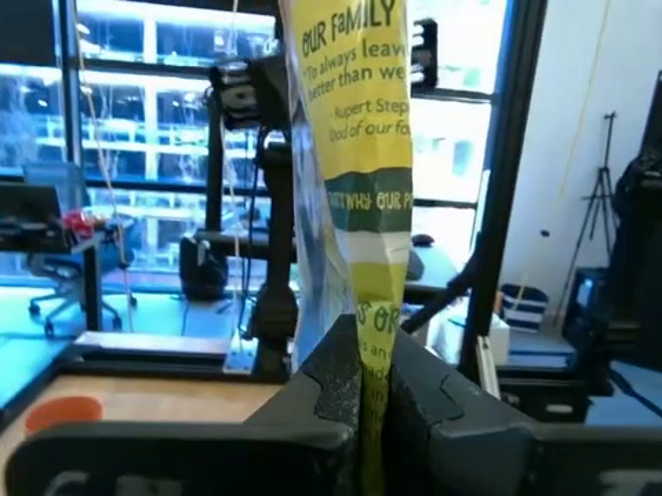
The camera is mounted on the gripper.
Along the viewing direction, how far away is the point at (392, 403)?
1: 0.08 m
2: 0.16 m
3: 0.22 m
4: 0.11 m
1: 0.08 m
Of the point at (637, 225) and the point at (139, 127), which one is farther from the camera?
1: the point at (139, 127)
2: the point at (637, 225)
1: the point at (139, 127)
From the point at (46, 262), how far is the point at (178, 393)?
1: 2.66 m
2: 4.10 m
1: 2.66 m
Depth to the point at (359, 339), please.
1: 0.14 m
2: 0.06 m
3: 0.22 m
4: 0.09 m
4: 0.09 m
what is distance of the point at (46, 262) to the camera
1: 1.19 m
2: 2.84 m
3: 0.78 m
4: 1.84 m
2: 2.84 m
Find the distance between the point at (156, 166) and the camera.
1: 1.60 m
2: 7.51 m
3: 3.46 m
3: 3.46 m
